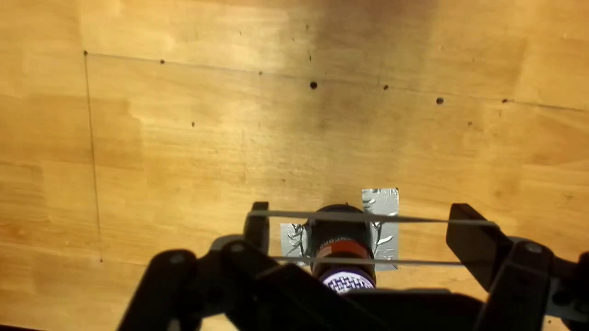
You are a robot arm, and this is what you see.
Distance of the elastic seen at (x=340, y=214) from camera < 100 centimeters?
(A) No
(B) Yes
(B)
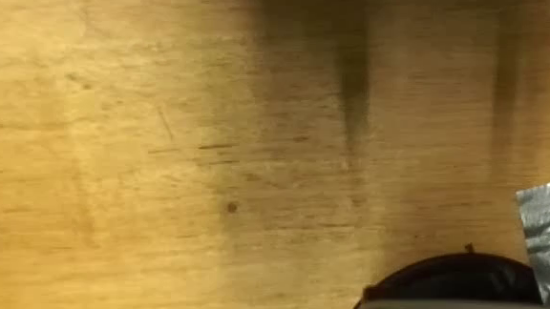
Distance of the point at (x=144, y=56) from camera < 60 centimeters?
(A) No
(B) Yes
(B)
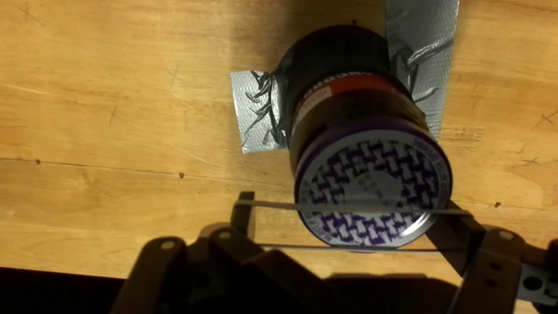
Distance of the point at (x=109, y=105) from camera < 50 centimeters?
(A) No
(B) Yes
(B)
